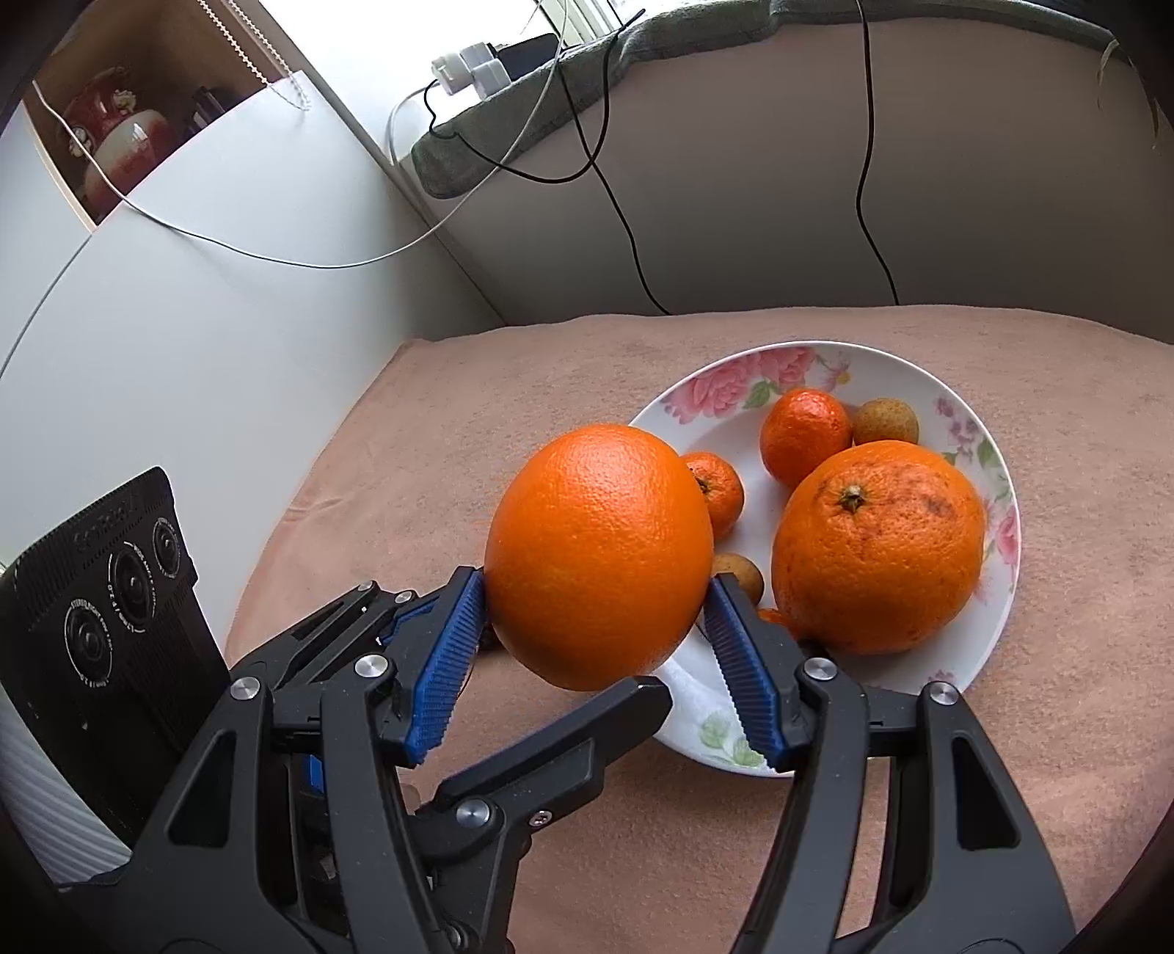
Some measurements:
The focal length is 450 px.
Edge to edge, the orange located at (601, 538) spans 2.3 inches.
Between the orange located at (601, 538) and the flowered plate located at (719, 405), the one closer to the camera is the orange.
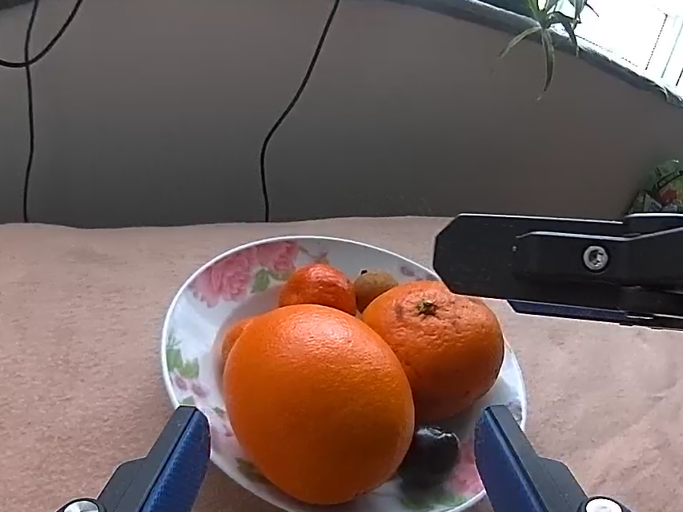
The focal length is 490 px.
Between the pink cloth located at (21, 402) and the orange located at (319, 402), the one closer to the camera is the orange.
